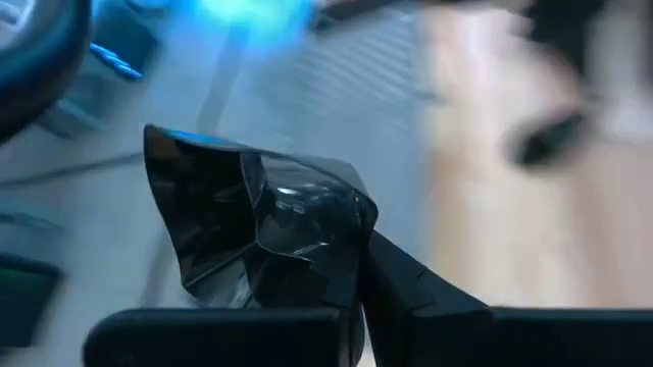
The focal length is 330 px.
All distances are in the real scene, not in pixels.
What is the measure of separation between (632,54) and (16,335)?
117.13 inches

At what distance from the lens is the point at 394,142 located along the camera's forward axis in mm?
433

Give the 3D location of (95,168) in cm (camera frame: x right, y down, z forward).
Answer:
(-195.1, -15.2, 273.6)

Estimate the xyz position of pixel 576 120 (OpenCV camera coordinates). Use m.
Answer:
(0.257, -0.068, 0.338)

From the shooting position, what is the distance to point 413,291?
2.53 inches

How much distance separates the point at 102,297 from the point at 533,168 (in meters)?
2.35

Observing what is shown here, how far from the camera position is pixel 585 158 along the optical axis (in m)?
0.32

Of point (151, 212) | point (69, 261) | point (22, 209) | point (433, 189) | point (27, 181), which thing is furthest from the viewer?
point (27, 181)

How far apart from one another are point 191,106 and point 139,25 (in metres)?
1.39

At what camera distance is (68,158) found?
3072 mm

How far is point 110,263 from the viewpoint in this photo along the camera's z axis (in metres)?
2.06

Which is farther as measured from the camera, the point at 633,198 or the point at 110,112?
the point at 110,112

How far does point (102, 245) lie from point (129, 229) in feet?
0.84

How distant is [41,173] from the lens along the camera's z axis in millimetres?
3239

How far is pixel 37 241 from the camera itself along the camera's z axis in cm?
258.4

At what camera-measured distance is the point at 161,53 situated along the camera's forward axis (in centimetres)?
309.7

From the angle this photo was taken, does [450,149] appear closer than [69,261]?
Yes
